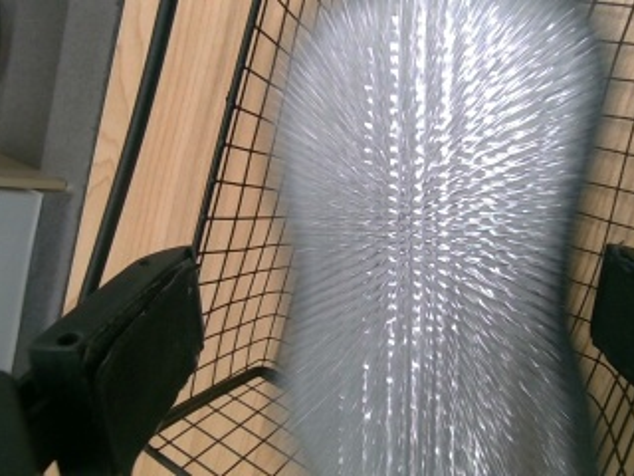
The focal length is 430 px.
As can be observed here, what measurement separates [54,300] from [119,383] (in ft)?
4.517

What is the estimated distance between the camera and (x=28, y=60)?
4.234 feet

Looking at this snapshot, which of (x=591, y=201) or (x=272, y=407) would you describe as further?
(x=272, y=407)

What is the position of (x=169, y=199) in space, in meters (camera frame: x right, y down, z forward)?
(-0.090, -0.024, 0.270)

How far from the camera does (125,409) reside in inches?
2.59

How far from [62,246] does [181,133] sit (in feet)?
3.737

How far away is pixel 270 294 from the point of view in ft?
0.763

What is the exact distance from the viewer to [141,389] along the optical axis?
0.070 m

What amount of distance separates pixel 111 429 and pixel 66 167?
4.444 feet

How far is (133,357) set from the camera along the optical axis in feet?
0.222

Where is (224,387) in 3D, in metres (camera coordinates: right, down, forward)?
(-0.042, 0.070, 0.203)

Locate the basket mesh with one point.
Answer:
(226,199)

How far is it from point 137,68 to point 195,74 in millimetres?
50

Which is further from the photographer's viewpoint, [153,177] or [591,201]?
[153,177]

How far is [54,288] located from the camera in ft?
4.048

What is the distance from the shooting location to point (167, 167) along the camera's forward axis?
0.270 meters

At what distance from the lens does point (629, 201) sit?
0.153 meters

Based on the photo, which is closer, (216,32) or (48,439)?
(48,439)
